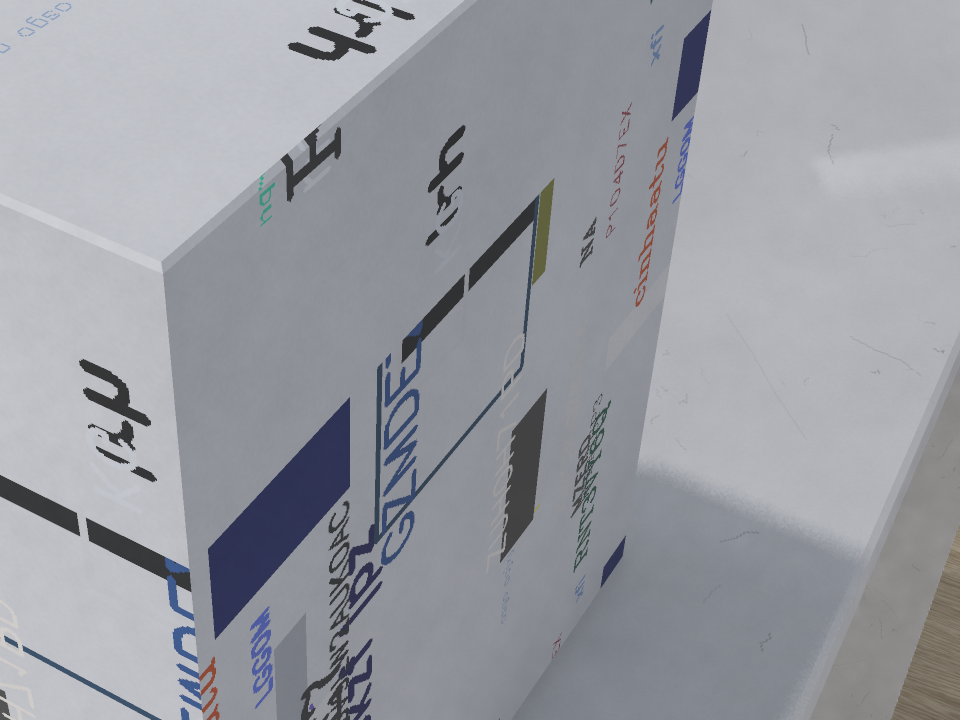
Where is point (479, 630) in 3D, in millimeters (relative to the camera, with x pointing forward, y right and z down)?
(346, 0, 54)

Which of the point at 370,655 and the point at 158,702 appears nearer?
the point at 158,702

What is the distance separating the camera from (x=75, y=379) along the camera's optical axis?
8.21 inches

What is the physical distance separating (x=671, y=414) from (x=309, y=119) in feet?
0.911

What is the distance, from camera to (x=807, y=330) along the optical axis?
50.3cm

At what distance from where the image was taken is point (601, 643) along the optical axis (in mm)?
414

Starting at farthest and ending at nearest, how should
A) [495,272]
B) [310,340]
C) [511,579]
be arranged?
[511,579], [495,272], [310,340]

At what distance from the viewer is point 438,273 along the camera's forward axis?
25.8cm

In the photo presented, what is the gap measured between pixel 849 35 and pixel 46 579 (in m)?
0.455

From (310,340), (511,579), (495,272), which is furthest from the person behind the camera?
(511,579)

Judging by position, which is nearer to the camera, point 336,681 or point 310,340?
point 310,340

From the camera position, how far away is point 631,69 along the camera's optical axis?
301 millimetres

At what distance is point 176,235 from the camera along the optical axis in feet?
0.630

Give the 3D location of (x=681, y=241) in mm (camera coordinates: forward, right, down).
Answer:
(531, 62, -36)

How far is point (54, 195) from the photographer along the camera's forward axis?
19.6 cm

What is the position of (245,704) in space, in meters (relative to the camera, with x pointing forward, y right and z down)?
(0.253, -0.034, 0.050)

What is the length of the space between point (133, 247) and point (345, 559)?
90mm

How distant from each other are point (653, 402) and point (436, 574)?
179 millimetres

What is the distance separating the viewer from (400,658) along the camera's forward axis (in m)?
0.309

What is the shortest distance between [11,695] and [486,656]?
4.57 inches

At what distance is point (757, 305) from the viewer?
20.10 inches

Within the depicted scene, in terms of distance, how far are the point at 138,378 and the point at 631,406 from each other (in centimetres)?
19.9
